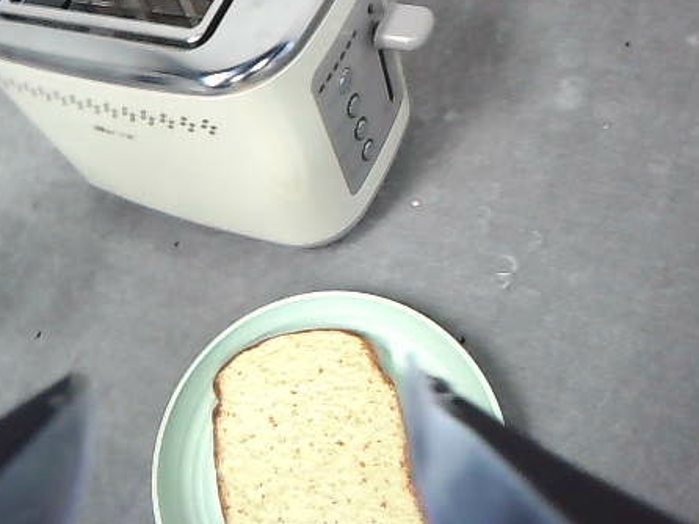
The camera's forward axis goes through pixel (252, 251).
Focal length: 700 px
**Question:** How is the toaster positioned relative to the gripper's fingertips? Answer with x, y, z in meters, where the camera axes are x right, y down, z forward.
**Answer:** (-0.013, -0.105, 0.210)

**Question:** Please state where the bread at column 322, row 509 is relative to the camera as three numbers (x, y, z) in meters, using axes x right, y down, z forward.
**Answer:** (0.037, 0.137, 0.377)

